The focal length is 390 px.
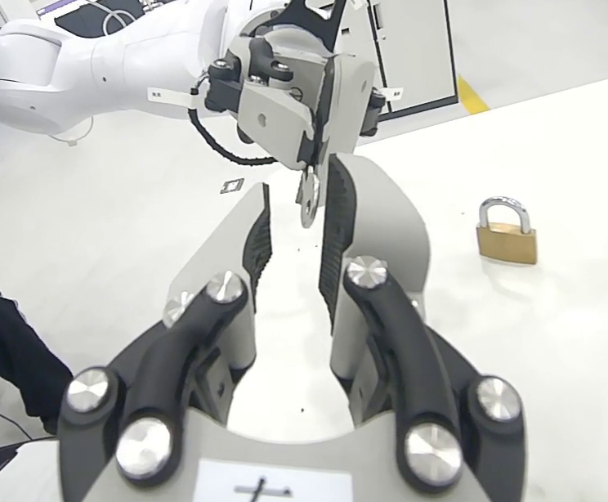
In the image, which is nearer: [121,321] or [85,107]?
[85,107]

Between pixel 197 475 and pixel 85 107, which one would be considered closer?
pixel 197 475

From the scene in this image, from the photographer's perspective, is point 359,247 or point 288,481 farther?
point 359,247

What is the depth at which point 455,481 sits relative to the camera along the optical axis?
0.236 ft

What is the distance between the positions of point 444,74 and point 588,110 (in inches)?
70.58

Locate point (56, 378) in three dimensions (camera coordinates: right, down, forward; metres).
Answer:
(-0.765, 0.399, 1.210)

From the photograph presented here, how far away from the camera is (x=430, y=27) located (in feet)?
6.086

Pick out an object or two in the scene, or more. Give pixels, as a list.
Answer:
- key [309, 198]

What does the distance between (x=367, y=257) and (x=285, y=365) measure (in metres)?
0.256

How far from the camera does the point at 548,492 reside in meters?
0.231

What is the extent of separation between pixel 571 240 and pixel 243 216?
12.74 inches

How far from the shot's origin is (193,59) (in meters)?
0.324

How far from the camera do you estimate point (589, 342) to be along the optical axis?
27.9 cm

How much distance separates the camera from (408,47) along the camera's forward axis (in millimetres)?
1924

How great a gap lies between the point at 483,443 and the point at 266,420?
25.9 centimetres

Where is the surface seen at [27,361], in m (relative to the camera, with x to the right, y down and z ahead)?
(-0.816, 0.334, 1.134)

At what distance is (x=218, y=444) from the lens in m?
0.077

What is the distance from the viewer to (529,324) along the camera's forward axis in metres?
0.302
